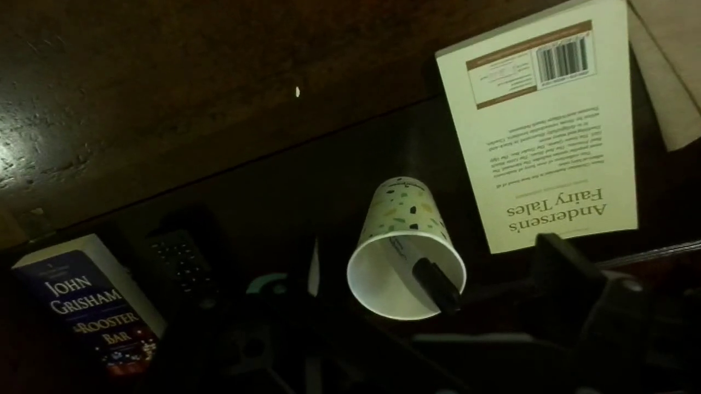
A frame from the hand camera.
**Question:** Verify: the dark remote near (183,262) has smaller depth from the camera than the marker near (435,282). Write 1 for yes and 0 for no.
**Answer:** 0

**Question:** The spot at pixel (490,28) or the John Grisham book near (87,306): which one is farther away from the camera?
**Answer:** the John Grisham book near (87,306)

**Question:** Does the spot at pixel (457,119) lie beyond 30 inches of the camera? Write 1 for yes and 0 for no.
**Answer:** 0

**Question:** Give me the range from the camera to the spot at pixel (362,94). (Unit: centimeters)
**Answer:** around 34.8 centimeters

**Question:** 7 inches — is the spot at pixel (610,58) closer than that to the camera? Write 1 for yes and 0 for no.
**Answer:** 0

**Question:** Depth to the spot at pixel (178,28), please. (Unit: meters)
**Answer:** around 0.337 meters

